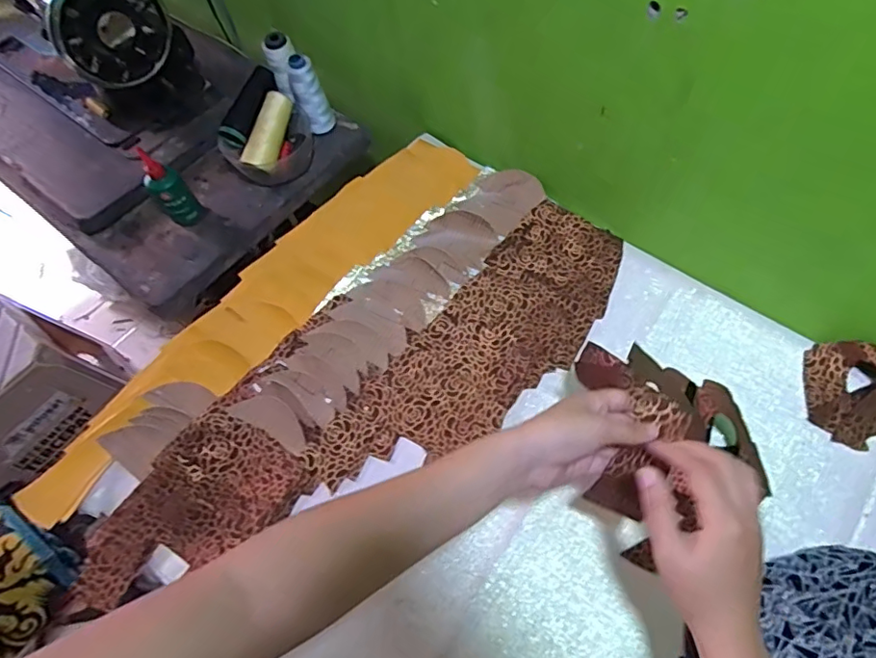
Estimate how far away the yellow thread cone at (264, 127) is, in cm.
74.4
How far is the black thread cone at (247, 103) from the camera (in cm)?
74.3
